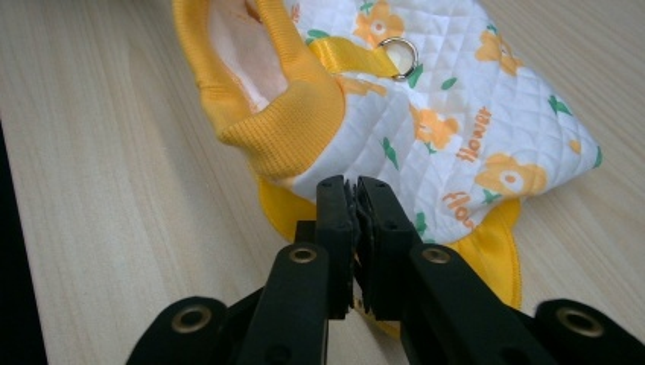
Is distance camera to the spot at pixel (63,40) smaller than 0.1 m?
No.
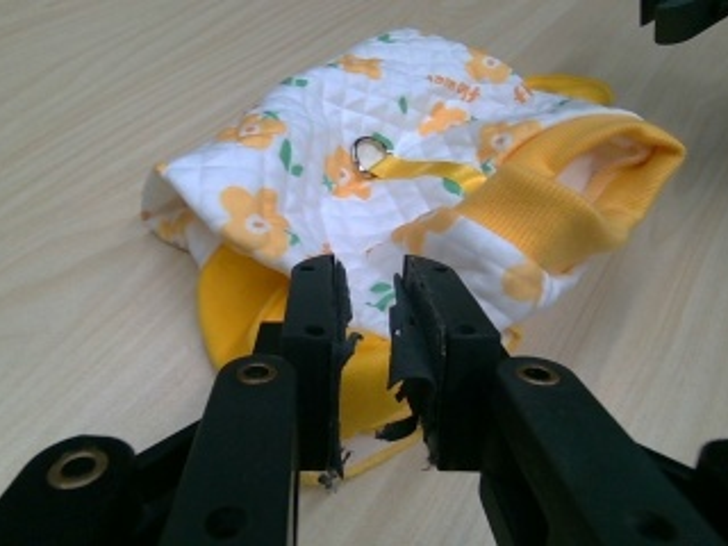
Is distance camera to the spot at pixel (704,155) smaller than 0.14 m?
No.
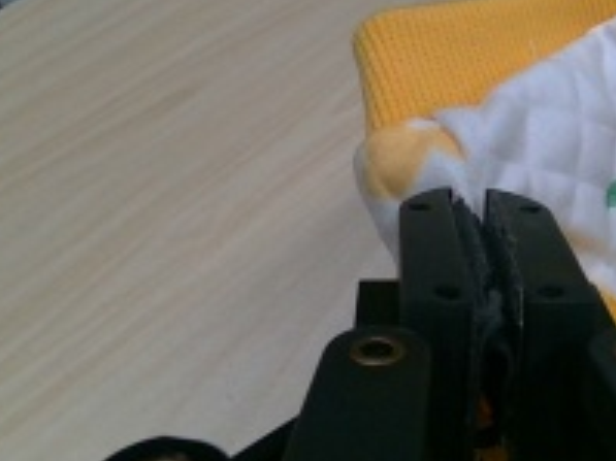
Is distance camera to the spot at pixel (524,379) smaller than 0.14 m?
Yes.
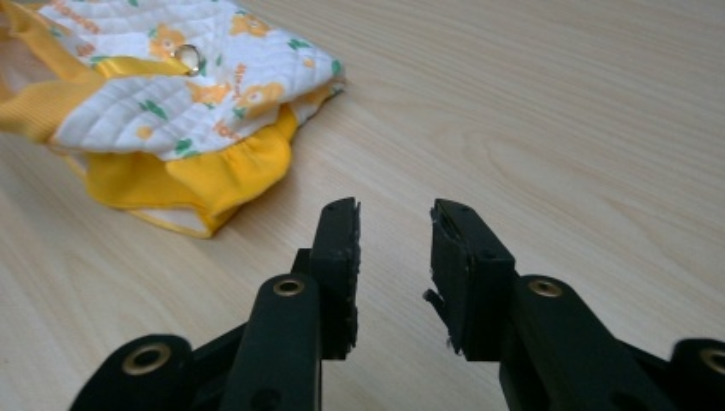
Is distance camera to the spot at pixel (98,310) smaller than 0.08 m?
No.
